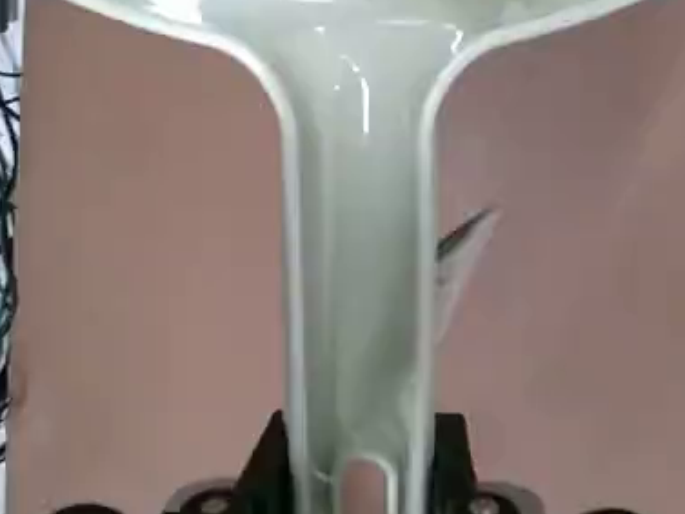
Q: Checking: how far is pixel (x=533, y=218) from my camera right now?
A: Roughly 48.7 centimetres.
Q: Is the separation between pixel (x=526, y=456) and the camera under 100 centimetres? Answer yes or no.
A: Yes
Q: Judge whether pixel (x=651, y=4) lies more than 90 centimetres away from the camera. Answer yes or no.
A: No
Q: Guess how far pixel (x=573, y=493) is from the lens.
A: I'd say 59.8 centimetres.
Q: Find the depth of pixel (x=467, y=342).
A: Roughly 56.0 centimetres from the viewpoint.
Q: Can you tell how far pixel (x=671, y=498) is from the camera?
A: 56.3 centimetres from the camera.
